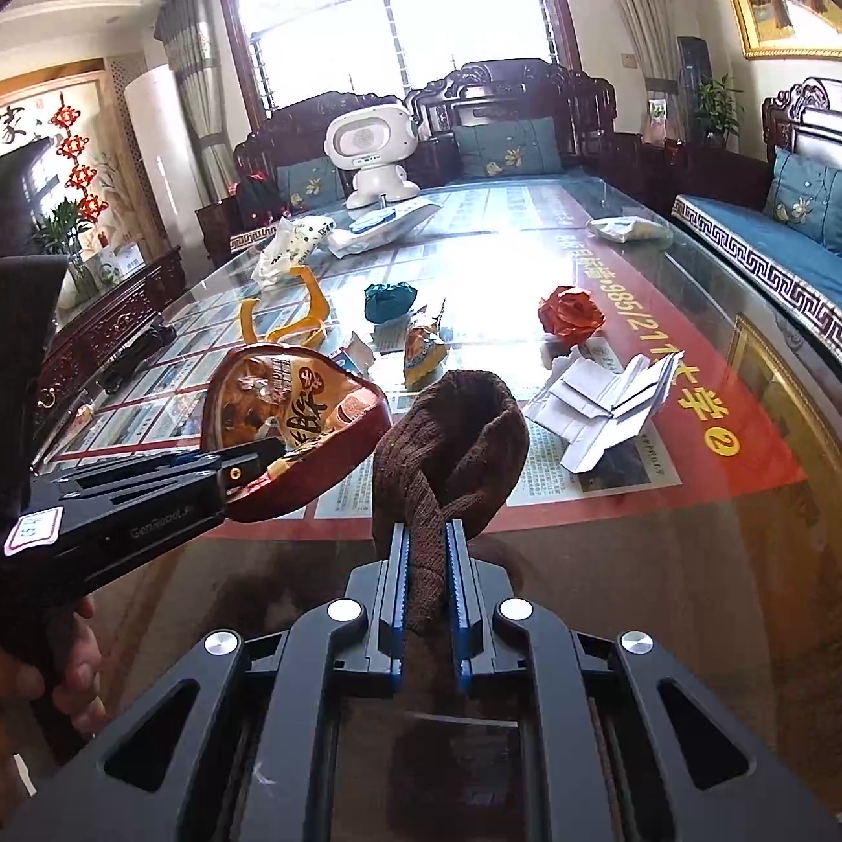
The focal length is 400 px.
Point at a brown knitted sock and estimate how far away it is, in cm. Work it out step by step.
Position in the image: (455, 454)
Edge pixels: (374, 454), (488, 523)
Size in the image = sqrt((488 - 374)^2 + (523 - 454)^2) = 133 px
Physical size ≈ 4.5 cm
Distance = focal length * physical size / size in the image = 400 * 4.5 / 133 = 13.5 cm
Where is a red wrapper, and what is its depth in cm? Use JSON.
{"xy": [570, 314], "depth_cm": 27.1}
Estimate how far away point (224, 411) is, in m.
0.177
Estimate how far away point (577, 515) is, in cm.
18.0
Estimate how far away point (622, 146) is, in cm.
111.2
